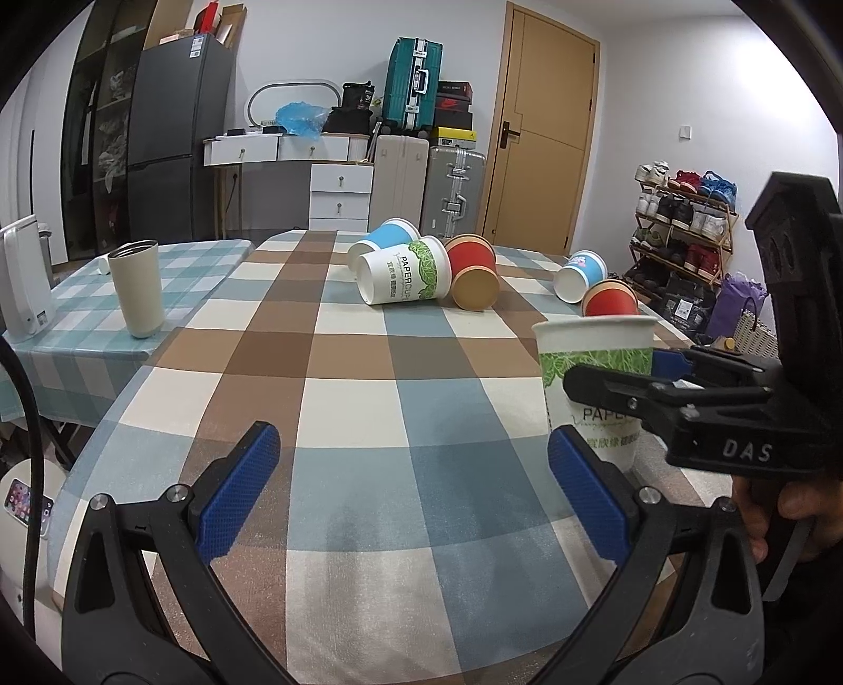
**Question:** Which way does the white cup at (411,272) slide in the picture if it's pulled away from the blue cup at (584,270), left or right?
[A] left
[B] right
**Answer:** A

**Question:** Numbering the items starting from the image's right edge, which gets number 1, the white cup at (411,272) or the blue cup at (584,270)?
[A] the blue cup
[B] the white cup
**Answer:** A

